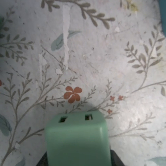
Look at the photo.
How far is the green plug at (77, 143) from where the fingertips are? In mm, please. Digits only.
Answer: 32
